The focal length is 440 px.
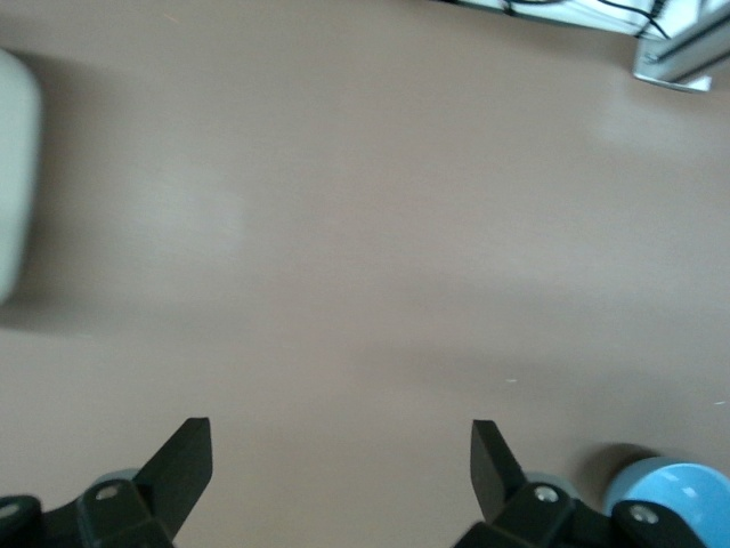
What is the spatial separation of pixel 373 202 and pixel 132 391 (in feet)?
1.026

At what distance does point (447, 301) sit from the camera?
1.518 ft

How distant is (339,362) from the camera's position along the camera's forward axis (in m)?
0.460

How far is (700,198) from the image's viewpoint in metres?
0.471

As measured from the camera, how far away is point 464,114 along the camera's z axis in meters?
0.451

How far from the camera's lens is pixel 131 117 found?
0.432 m

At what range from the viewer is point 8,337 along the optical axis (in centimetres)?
43.9

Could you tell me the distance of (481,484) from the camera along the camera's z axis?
136 mm

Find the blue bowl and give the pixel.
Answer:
(673,502)

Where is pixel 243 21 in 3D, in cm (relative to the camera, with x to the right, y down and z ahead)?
(-12.3, -25.4, 43.3)

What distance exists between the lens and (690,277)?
0.476 meters

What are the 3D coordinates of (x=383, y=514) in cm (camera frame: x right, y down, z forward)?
(1.6, 25.4, 47.4)

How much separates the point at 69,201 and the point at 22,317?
4.97 inches

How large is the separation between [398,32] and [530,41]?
137 millimetres

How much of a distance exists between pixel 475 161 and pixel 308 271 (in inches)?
8.07
